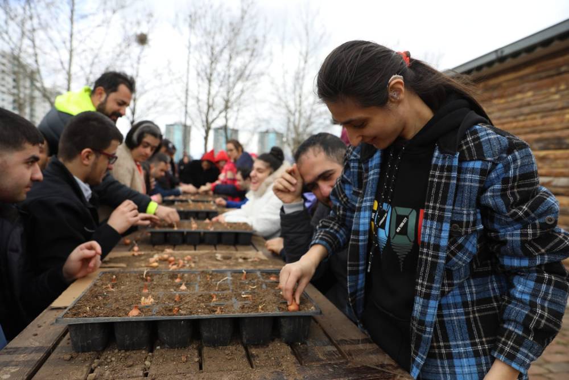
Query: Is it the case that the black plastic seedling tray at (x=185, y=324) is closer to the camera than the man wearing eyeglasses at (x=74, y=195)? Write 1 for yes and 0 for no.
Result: 1
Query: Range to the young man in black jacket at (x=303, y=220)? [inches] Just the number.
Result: 57.3
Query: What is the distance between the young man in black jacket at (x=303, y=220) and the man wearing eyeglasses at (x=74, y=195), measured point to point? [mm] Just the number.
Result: 806
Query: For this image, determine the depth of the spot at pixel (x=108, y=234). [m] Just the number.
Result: 1.435
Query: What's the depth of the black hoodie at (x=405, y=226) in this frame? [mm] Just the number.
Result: 833
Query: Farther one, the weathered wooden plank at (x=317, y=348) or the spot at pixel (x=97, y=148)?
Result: spot at pixel (x=97, y=148)
